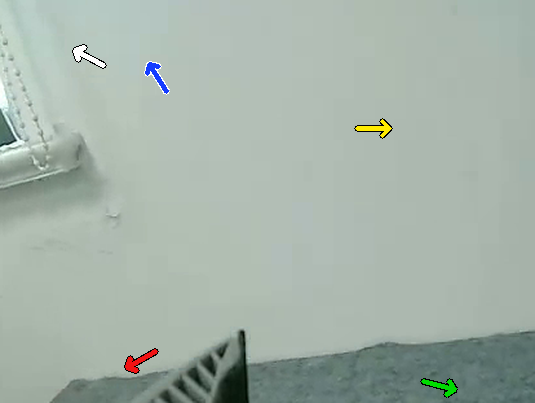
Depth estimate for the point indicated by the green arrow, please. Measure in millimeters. The range from the camera to the point indicated by the green arrow is 465 mm.
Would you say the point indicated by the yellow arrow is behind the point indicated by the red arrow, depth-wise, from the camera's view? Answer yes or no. no
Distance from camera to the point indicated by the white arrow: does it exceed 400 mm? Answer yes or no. yes
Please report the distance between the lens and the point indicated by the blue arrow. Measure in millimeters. The camera is separated from the point indicated by the blue arrow by 534 mm.
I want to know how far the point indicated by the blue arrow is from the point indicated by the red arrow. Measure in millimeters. The distance of the point indicated by the blue arrow from the point indicated by the red arrow is about 331 mm.
